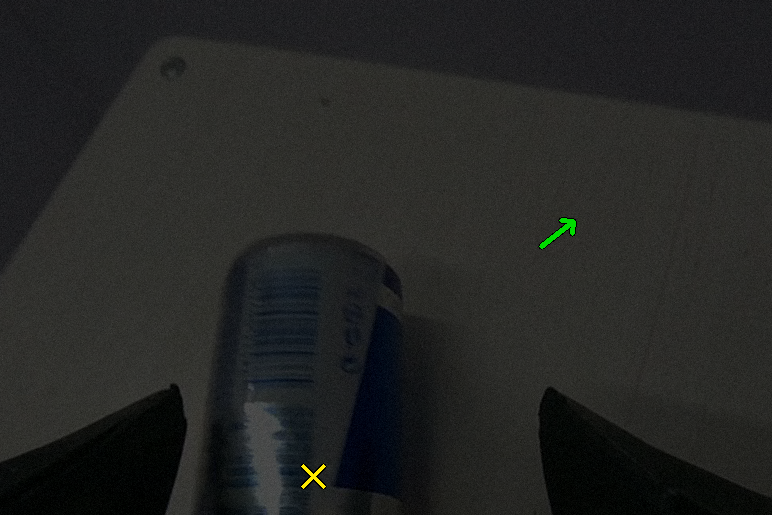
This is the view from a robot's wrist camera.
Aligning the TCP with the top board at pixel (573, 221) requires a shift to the right.
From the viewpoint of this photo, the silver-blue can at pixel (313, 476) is 12.6cm away.
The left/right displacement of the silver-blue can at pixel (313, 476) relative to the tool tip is 0.8cm to the left.
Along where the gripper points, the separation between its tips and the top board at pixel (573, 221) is 7.9cm.
